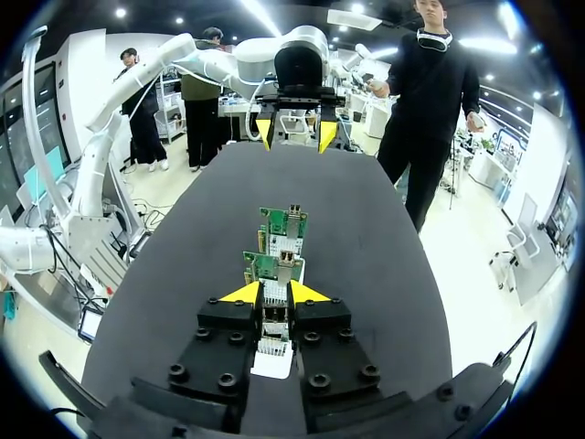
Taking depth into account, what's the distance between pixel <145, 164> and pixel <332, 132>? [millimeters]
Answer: 3349 mm
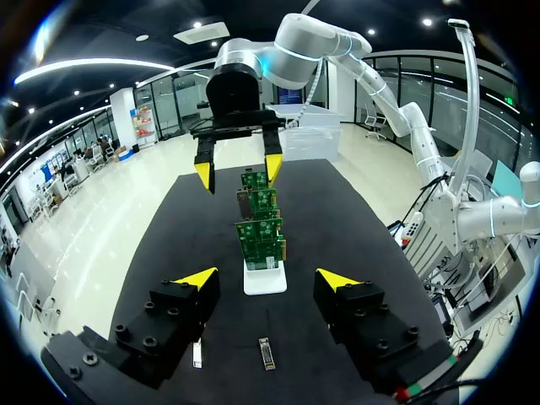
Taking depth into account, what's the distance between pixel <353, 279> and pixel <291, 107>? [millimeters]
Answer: 3113 mm
